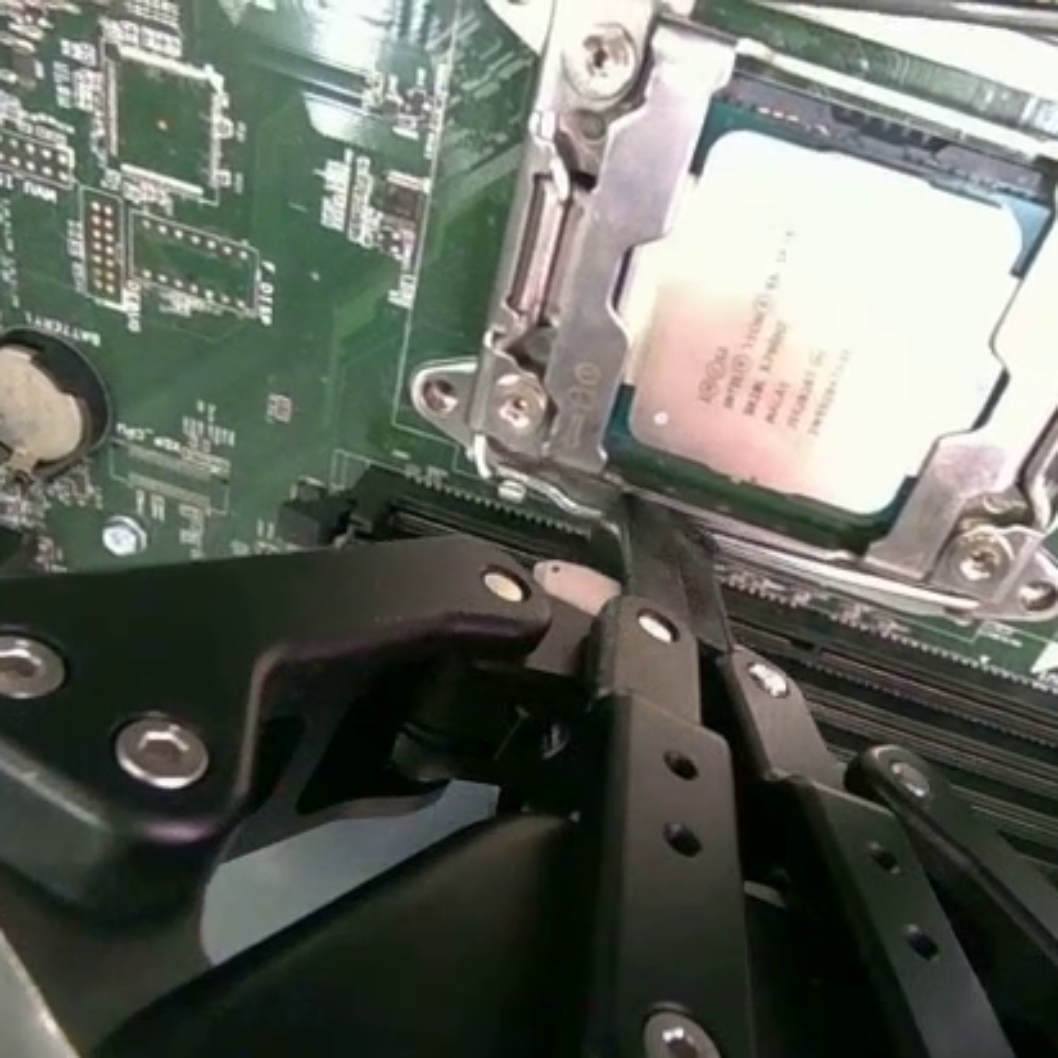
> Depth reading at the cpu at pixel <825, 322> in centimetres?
12.9 centimeters
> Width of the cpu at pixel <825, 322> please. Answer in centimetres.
4.6 centimeters
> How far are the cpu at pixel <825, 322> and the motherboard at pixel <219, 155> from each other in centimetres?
8.7 centimeters
